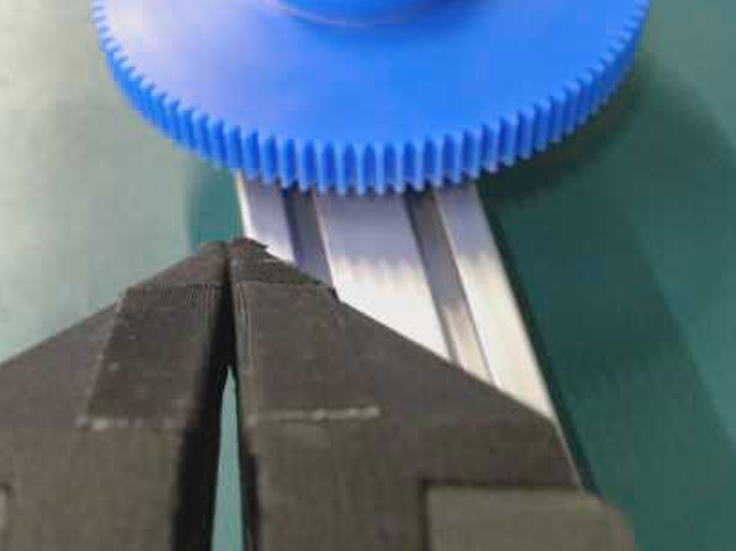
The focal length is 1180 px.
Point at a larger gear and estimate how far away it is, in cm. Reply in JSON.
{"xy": [313, 55], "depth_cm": 30.3}
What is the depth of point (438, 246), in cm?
30.3
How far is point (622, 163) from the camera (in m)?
0.339
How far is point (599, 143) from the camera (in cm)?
34.4
